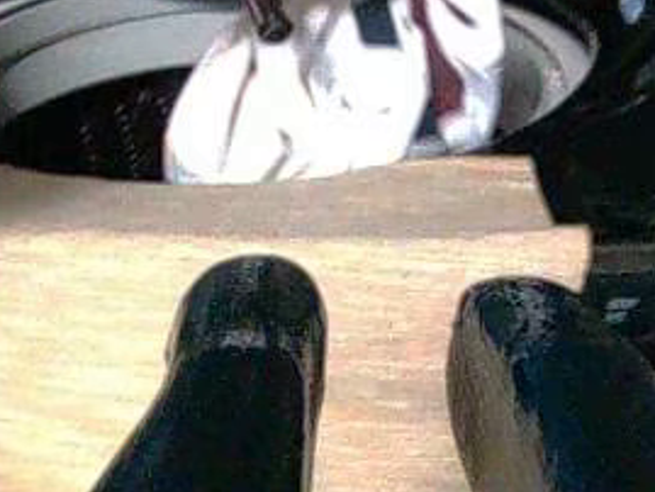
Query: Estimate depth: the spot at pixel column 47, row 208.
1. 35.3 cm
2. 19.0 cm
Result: 1
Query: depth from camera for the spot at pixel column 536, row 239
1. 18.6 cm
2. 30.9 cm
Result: 2
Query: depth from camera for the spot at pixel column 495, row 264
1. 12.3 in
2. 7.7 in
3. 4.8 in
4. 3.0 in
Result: 1
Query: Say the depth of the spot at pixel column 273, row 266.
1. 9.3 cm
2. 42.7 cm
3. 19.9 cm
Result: 1
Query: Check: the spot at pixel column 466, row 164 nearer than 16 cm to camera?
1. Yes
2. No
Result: 2
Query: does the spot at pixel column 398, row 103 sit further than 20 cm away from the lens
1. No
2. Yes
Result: 2
